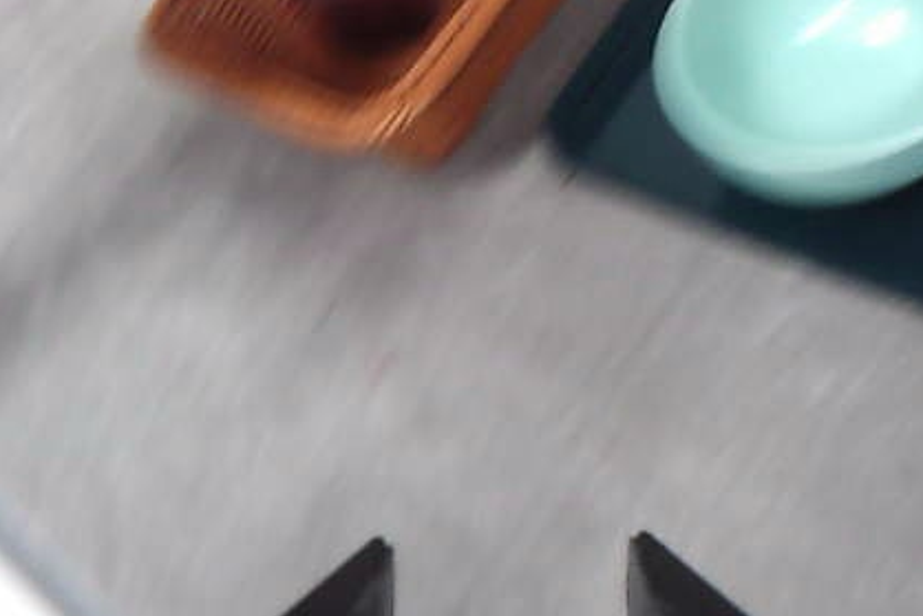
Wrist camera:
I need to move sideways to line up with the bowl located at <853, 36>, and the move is 13.5 centimetres right.
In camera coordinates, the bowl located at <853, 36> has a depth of 39.0 centimetres.
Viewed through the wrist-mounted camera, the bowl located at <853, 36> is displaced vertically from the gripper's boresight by 3.8 centimetres up.
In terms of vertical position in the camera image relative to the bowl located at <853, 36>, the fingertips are further down.
